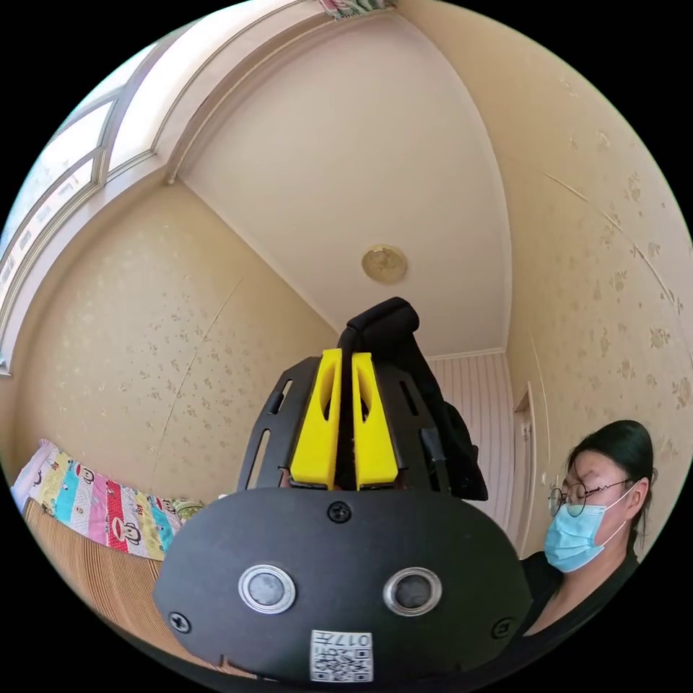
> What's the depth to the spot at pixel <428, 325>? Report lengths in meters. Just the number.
2.866
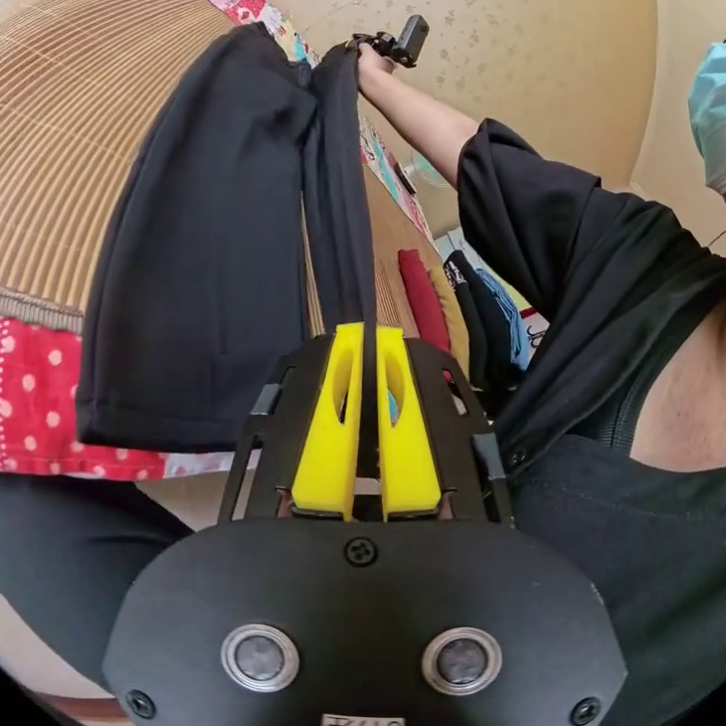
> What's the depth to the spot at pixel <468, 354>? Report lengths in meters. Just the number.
0.761
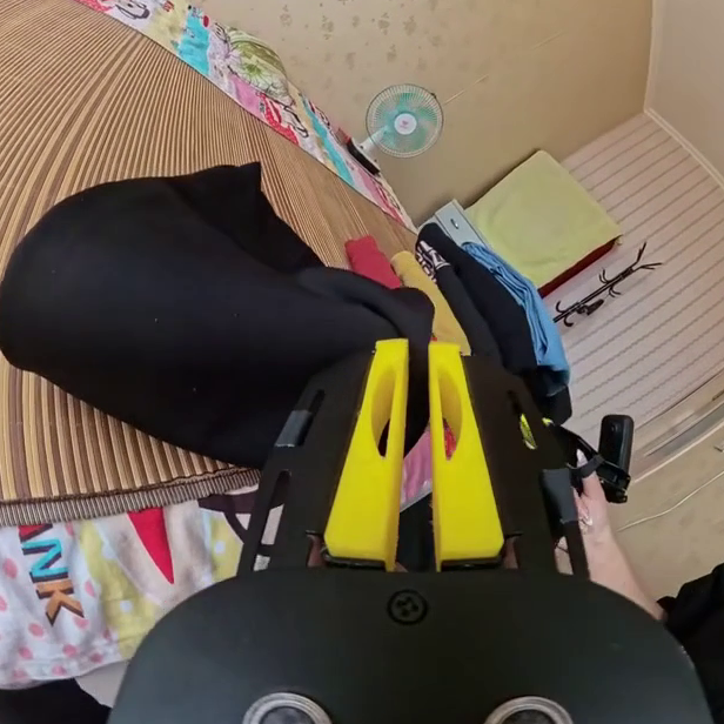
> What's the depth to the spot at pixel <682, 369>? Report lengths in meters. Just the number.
1.929
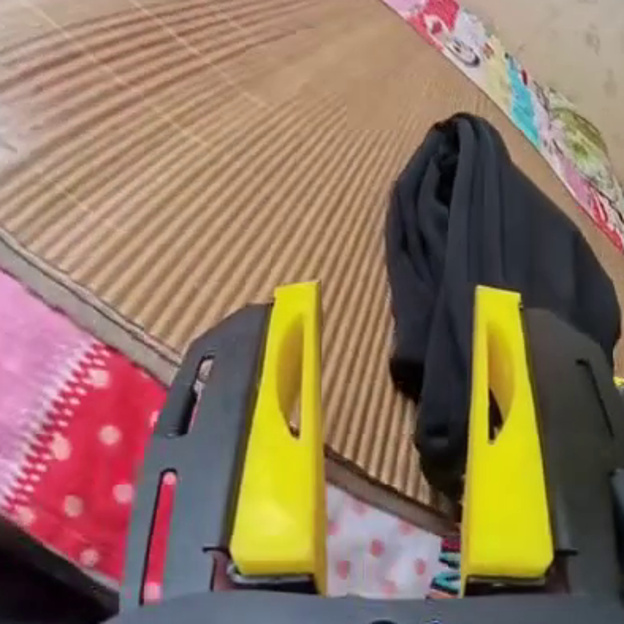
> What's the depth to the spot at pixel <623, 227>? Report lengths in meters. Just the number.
1.135
